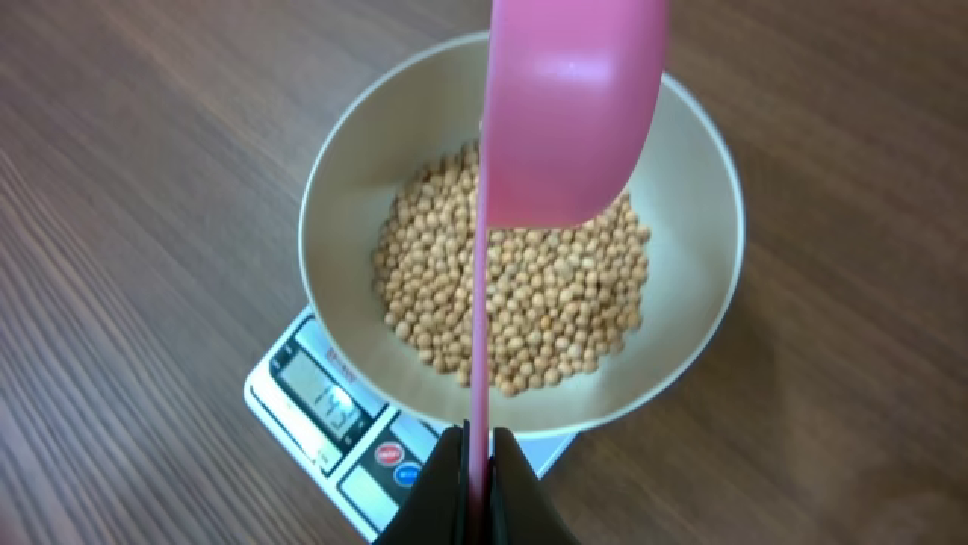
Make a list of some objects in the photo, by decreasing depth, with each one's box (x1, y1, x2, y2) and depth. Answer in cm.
- white digital kitchen scale: [244, 307, 575, 542]; 24.7 cm
- white bowl: [299, 33, 744, 438]; 20.4 cm

